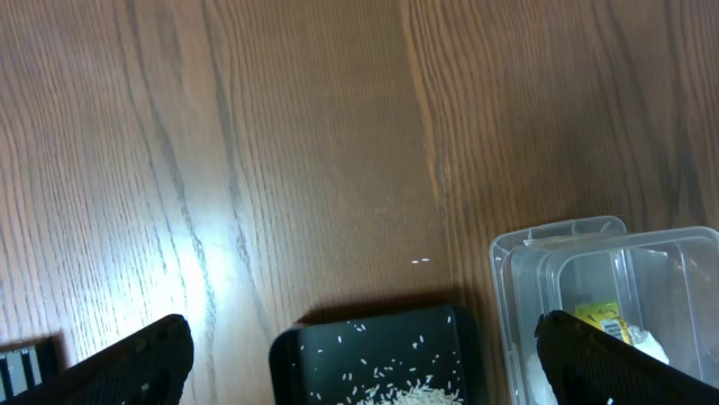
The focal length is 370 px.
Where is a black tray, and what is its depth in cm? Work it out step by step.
Location: (380, 338)
Opposite edges: (270, 355), (480, 355)
Size in pixels = 480 - 270 = 210 px
Real size: about 20.8 cm
Depth = focal length * real size / size in pixels = 370 * 20.8 / 210 = 36.6 cm
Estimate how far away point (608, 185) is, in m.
0.374
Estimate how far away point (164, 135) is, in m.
0.356
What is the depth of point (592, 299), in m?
0.364
